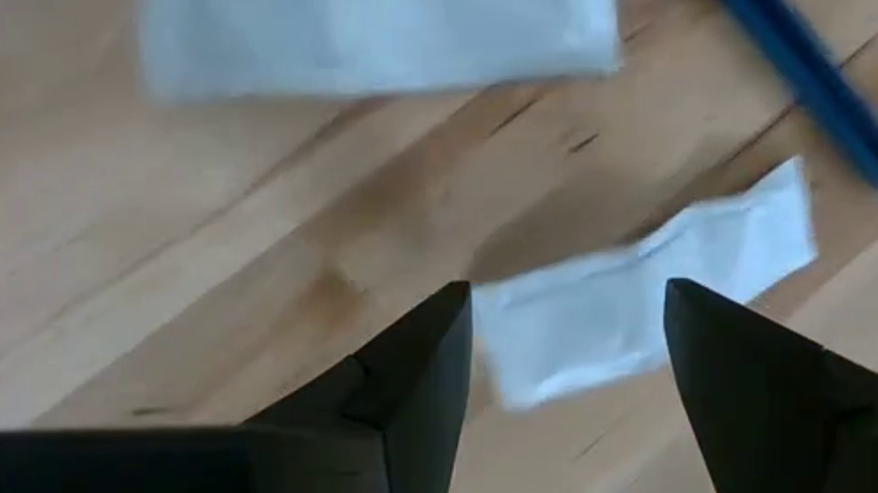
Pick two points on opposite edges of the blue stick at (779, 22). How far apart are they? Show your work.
Actual size: about 1.1 cm
Edges: (754, 43), (796, 9)
Apparent size = sqrt((796 - 754)^2 + (43 - 9)^2) = 54 px
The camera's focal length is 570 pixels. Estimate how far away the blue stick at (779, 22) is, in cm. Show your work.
Distance = focal length * actual size / apparent size = 570 * 1.1 / 54 = 11.6 cm
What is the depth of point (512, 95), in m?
0.117
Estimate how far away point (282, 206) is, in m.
0.109
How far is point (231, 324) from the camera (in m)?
0.109
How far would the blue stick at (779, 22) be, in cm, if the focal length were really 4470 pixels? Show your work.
Distance = focal length * actual size / apparent size = 4470 * 1.1 / 54 = 91.1 cm
